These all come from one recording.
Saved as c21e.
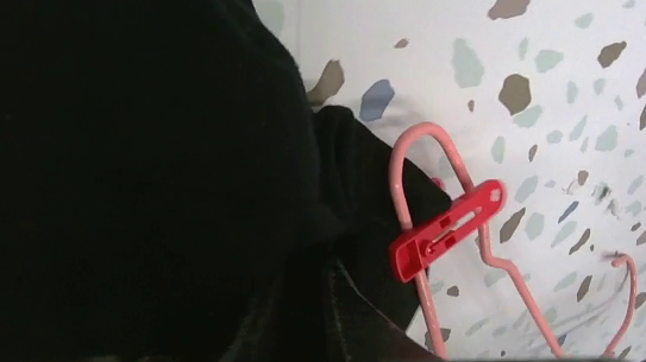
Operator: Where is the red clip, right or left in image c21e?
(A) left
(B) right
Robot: B
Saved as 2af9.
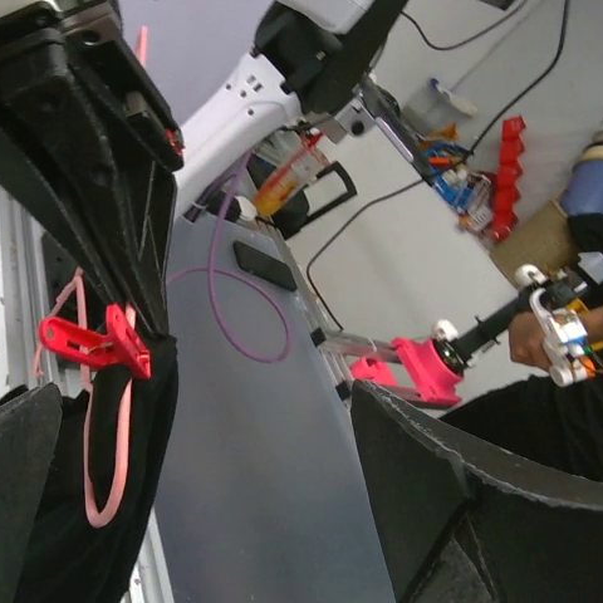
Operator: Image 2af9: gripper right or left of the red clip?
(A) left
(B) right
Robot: B
